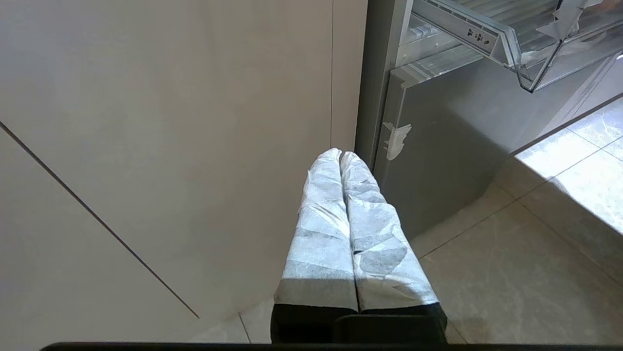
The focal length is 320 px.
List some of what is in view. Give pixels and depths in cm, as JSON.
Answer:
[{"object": "cabinet", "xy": [170, 122], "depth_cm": 48.4}]

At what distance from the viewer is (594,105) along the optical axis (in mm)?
1509

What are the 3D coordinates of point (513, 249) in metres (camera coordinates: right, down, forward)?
(0.748, 0.266, 1.178)

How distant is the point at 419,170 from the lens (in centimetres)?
82.2

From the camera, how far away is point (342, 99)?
62.9 cm

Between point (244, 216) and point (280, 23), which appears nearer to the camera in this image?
point (280, 23)

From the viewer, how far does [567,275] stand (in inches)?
43.86

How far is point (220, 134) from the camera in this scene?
544mm

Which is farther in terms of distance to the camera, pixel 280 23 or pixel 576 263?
pixel 576 263

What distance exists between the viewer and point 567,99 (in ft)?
4.202

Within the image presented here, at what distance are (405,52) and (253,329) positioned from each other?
3.185ft

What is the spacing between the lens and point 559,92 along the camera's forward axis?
3.883 ft

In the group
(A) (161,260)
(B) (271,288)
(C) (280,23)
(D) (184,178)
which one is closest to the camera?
(C) (280,23)

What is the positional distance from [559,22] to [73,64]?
583 millimetres

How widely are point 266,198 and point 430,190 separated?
504 mm

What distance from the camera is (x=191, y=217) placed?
0.656 metres

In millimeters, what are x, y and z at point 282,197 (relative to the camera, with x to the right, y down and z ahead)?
(-73, 45, 760)

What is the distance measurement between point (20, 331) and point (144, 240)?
0.329 metres
